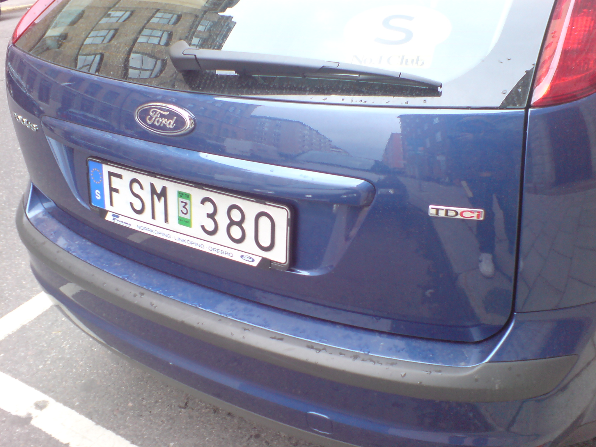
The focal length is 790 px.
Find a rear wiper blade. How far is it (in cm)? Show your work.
Position in the image: (284, 67)
Endpoints: (170, 55), (439, 83)
Apparent span = sqrt((439 - 170)^2 + (83 - 55)^2) = 270 px
Actual span ≈ 50.3 cm
Distance from the camera = focal length * actual span / apparent span = 790 * 50.3 / 270 = 147.2 cm
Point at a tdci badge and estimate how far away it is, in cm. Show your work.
Position in the image: (455, 212)
Endpoints: (428, 209), (483, 215)
Apparent span = sqrt((483 - 428)^2 + (215 - 209)^2) = 55 px
Actual span ≈ 9.5 cm
Distance from the camera = focal length * actual span / apparent span = 790 * 9.5 / 55 = 136.5 cm
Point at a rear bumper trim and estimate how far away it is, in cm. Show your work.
Position in the image: (300, 349)
Endpoints: (20, 236), (550, 390)
Apparent span = sqrt((550 - 20)^2 + (390 - 236)^2) = 552 px
Actual span ≈ 103.8 cm
Distance from the camera = focal length * actual span / apparent span = 790 * 103.8 / 552 = 148.6 cm
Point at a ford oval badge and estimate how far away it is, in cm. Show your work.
Position in the image: (164, 118)
Endpoints: (134, 113), (194, 124)
Apparent span = sqrt((194 - 134)^2 + (124 - 113)^2) = 61 px
Actual span ≈ 11.8 cm
Distance from the camera = focal length * actual span / apparent span = 790 * 11.8 / 61 = 152.8 cm
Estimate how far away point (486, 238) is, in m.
1.368
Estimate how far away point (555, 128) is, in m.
1.317
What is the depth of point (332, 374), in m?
1.469
